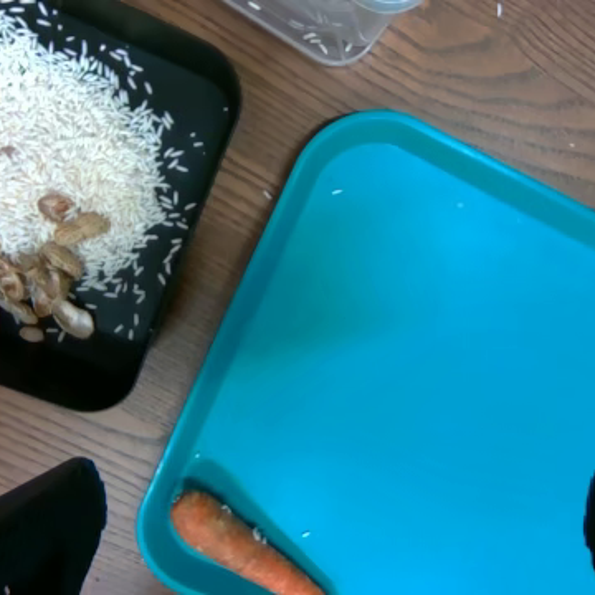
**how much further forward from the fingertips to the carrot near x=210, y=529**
Approx. 13.6 centimetres

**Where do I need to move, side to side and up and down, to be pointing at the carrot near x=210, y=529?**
Left by 7.4 centimetres, then down by 16.9 centimetres

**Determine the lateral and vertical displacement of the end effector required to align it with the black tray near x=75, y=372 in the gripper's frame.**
Left by 14.6 centimetres, then down by 9.0 centimetres

